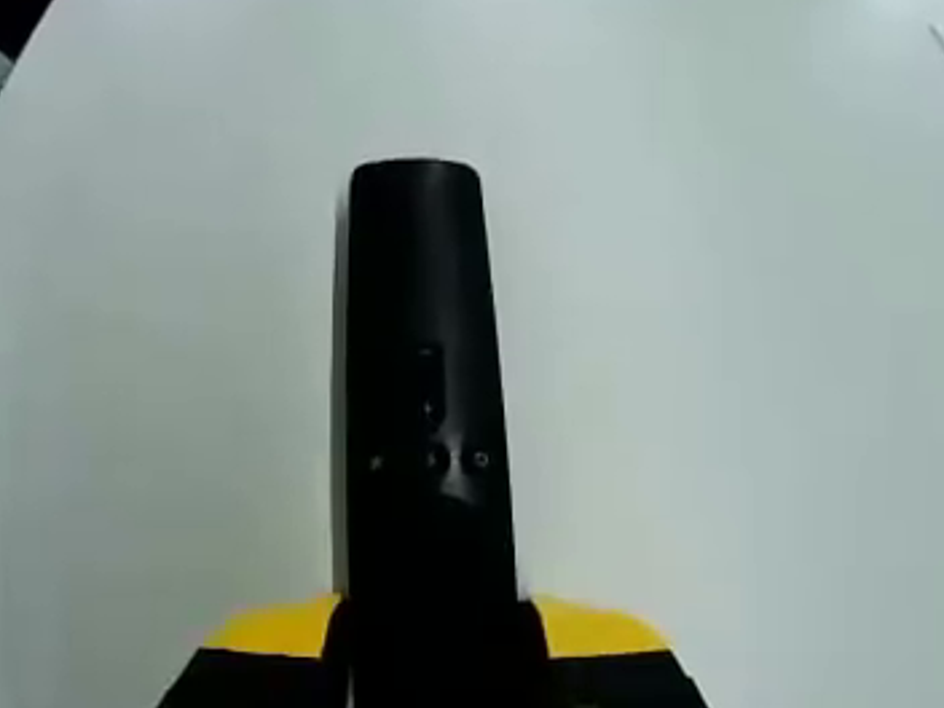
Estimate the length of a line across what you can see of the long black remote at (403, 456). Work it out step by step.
Real size ≈ 3.5 cm
Opposite edges: (348, 458), (506, 455)
Size in the image = √((506 − 348)² + (458 − 455)²) = 158 px
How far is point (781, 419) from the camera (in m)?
0.14
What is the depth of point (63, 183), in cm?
16.9
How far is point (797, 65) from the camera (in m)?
0.19
